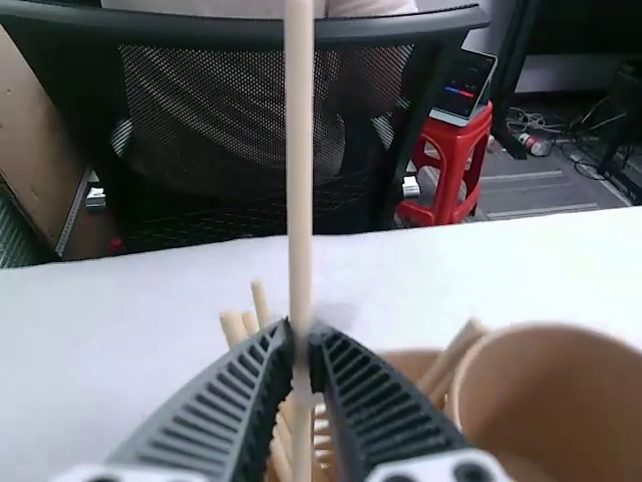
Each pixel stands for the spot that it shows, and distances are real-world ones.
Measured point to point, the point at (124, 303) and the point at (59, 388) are 7.1 cm apart.
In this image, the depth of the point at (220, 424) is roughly 8.7 cm.
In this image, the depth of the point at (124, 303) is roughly 35.0 cm.
